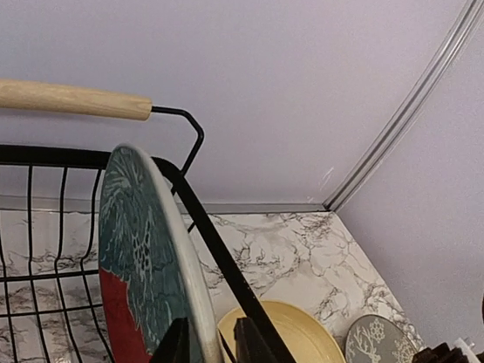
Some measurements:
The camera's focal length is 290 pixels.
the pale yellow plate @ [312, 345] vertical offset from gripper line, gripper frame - down by 243 mm
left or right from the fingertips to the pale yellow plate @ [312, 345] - right
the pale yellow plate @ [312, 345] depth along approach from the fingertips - 143 mm
